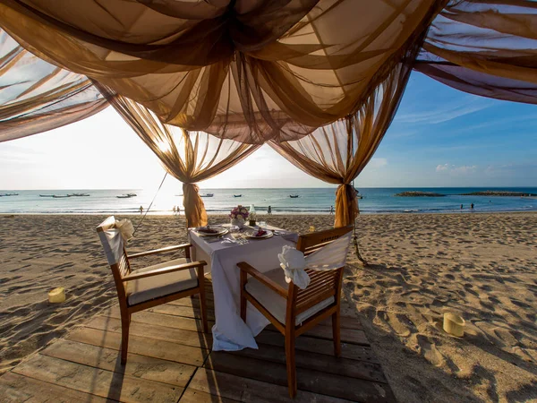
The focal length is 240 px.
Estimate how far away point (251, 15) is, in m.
1.165
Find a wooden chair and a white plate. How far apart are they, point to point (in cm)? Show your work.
Wooden chair: pixel (296, 300), depth ≈ 130.4 cm
White plate: pixel (215, 234), depth ≈ 192.0 cm
Gap in the image plane ≈ 64.4 cm
Depth gap = 192.0 - 130.4 = 61.6 cm
Distance = √(gap in the image plane² + depth gap²) = √(64.4² + 61.6²) = 89.1 cm
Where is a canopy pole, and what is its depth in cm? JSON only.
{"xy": [354, 189], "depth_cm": 270.2}
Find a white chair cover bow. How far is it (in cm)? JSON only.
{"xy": [313, 261], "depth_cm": 125.6}
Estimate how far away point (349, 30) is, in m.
1.236
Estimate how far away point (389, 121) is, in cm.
213.0
